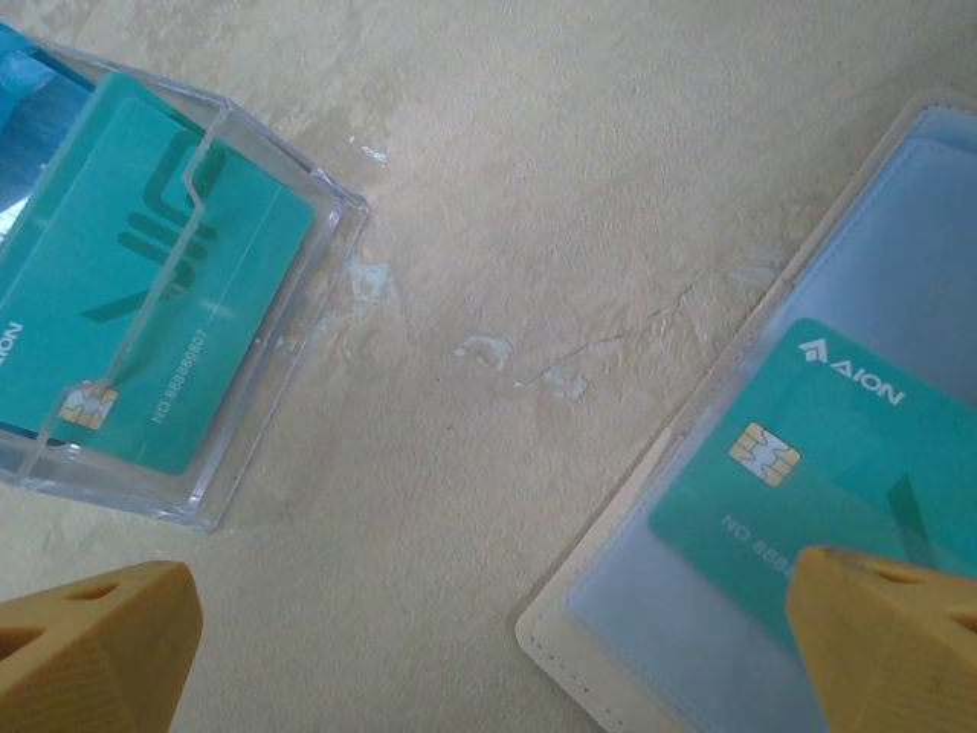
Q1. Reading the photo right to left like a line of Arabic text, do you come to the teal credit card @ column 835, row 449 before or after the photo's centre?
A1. Before.

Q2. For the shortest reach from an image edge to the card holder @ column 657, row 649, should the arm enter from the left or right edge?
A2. Right.

